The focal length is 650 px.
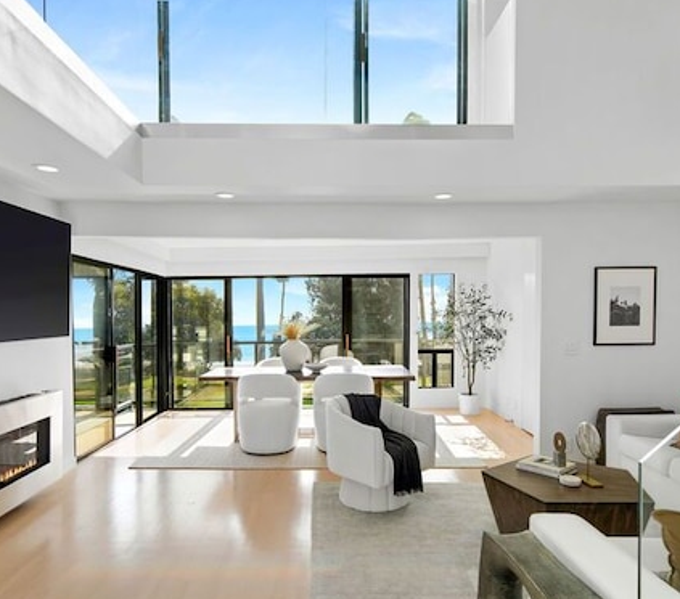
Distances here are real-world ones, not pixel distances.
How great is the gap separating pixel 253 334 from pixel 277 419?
10.3 ft

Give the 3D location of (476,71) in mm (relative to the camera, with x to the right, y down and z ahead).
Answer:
(1032, -1729, 4831)

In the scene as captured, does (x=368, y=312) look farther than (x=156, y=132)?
Yes

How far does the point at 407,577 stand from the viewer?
3651 millimetres

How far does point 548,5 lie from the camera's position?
15.3 ft

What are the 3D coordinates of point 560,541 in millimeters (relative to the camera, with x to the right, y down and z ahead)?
(776, 851, 2390)

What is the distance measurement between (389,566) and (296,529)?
0.81 m

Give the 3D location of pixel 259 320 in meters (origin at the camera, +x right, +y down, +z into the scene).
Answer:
(-1.16, 0.28, 9.35)

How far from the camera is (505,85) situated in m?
4.81

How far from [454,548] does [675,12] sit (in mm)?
3995

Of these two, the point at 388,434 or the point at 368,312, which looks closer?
the point at 388,434

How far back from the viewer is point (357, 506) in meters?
4.71

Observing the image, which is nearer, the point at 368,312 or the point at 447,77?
the point at 447,77

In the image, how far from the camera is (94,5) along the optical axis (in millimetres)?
3917

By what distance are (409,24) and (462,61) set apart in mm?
497

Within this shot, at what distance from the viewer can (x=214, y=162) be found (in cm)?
475

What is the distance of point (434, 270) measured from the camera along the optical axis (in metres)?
8.99

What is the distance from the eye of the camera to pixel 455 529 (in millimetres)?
4382

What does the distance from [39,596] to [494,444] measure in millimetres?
4699

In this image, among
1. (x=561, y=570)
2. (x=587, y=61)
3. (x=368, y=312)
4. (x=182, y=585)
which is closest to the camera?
(x=561, y=570)

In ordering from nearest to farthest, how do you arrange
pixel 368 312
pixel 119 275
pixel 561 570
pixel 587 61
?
pixel 561 570
pixel 587 61
pixel 119 275
pixel 368 312

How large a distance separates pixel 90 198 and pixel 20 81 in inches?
111

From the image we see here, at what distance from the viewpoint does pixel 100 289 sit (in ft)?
22.2
